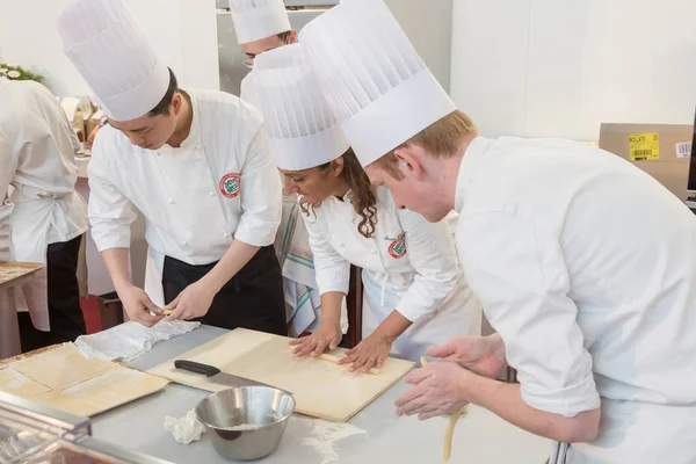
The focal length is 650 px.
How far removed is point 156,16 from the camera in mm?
4043

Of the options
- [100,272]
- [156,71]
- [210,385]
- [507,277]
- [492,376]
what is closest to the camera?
[507,277]

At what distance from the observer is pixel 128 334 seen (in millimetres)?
1576

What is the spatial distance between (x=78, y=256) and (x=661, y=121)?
7.93ft

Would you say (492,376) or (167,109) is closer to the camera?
(492,376)

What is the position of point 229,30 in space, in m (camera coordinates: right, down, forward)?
(-0.59, -1.00, 3.23)

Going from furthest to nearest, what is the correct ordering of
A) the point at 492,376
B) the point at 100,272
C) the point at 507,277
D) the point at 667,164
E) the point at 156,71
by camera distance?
the point at 100,272 → the point at 667,164 → the point at 156,71 → the point at 492,376 → the point at 507,277

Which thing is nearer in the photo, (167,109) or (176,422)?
(176,422)

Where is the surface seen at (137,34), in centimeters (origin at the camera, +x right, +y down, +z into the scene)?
(-52, -49, 160)

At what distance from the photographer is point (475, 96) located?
3.10 metres

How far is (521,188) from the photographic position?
2.66 ft

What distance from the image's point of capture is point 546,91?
2.91m

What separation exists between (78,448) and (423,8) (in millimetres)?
2635

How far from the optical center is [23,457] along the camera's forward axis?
0.75 metres

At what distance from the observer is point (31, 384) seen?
51.4 inches

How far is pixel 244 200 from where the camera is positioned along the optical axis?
1.79 meters

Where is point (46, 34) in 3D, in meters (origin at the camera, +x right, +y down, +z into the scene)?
(-2.15, -1.41, 4.64)

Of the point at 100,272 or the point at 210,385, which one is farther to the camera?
the point at 100,272

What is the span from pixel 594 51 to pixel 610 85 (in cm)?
16

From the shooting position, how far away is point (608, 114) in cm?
277

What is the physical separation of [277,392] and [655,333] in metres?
0.63

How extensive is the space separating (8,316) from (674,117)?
258 cm

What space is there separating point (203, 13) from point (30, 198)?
183 cm
